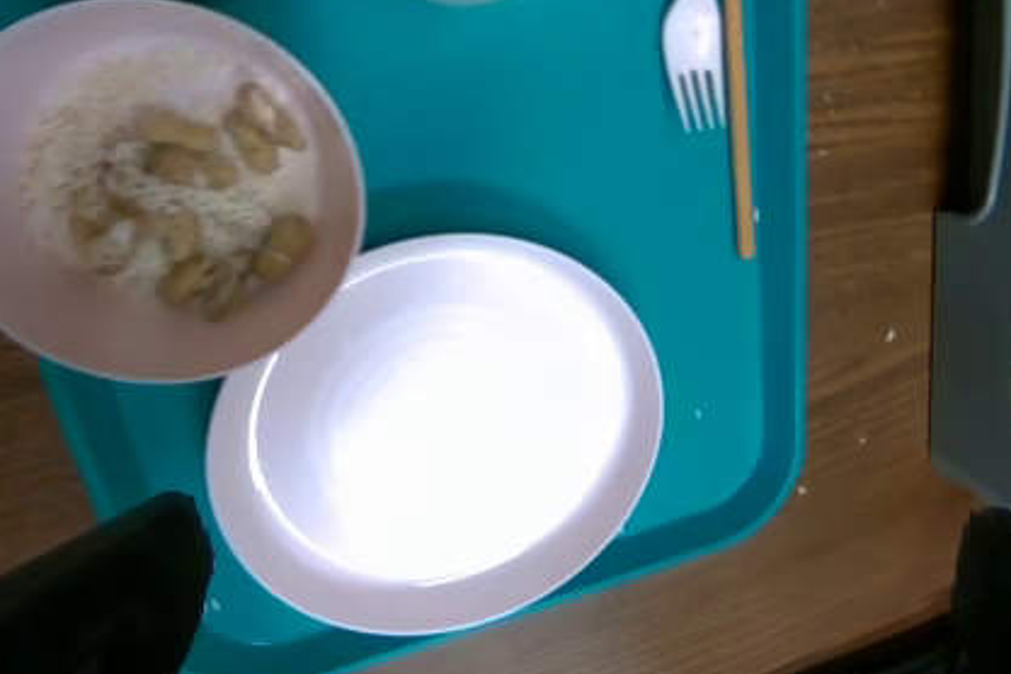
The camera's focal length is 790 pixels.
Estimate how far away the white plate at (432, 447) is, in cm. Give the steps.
Physical size ≈ 18.7 cm
Edges: (274, 595), (607, 287)
Size in pixels = √((607 − 274)² + (595 − 287)²) = 454 px
Distance from the camera = focal length × physical size / size in pixels = 790 × 18.7 / 454 = 32.5 cm
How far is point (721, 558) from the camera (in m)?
0.423
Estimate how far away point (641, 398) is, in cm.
35.5
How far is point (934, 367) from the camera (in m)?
0.426
